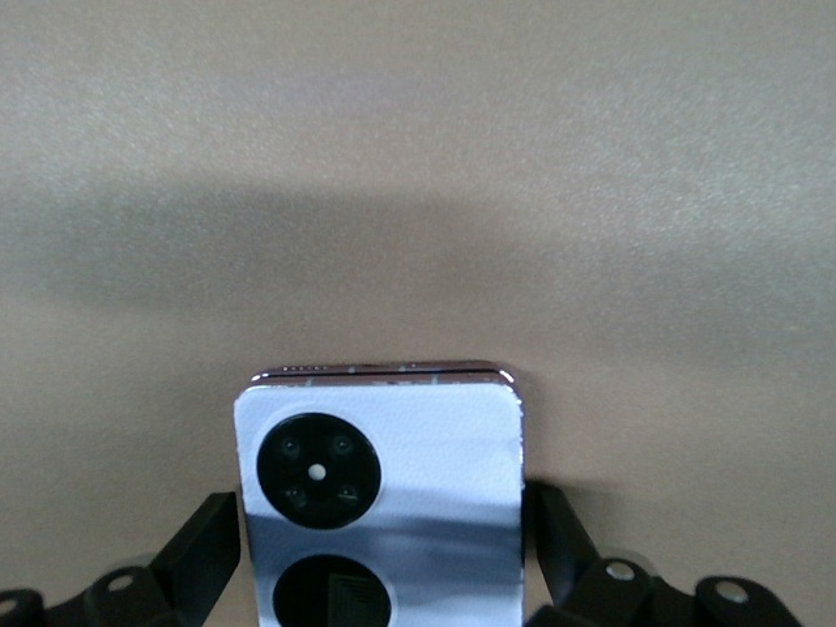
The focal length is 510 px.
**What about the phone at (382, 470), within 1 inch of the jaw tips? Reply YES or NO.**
NO

